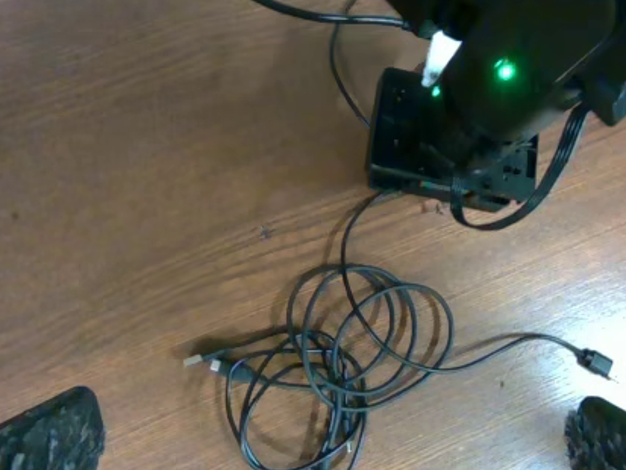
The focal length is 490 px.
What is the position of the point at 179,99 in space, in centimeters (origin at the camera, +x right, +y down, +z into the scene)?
(-10.2, -10.4, 38.8)

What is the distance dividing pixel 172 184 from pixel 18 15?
177 millimetres

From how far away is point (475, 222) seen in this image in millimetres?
384

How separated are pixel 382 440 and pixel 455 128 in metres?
0.234

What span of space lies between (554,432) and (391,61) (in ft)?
1.055

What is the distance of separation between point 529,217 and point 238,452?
0.939 feet

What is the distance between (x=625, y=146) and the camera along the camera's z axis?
1.328 ft

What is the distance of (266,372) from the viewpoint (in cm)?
35.7

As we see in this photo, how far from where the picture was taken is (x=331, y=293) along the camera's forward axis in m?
0.370

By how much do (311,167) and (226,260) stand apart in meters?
0.096

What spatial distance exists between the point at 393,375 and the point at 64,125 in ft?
1.008

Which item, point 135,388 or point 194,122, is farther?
point 194,122

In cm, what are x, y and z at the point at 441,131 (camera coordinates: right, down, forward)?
(6.7, -5.3, 25.0)

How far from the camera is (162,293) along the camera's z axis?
14.27 inches

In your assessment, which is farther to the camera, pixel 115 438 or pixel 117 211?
pixel 117 211

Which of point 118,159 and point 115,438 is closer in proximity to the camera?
point 115,438

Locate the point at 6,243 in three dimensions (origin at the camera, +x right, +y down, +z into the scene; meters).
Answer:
(-0.216, 0.006, 0.362)

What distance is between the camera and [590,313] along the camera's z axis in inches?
14.90

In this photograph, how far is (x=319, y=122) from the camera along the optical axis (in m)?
0.392

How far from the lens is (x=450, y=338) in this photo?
365mm

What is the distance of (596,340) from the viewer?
1.231 ft
